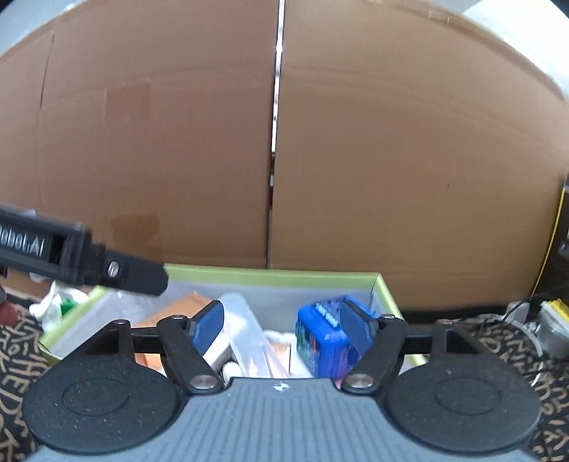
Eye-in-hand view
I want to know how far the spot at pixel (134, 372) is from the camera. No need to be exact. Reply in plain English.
Measured from the camera, the spot at pixel (134, 372) is 0.05 m away.
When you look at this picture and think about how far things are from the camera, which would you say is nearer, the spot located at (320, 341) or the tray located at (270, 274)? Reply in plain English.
In the depth comparison of the spot located at (320, 341) and the tray located at (270, 274), the closer one is the spot located at (320, 341).
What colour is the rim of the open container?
Light green.
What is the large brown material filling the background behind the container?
It is cardboard.
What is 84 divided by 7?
84 divided by 7 is 12.
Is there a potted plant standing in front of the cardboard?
No, there isn't.
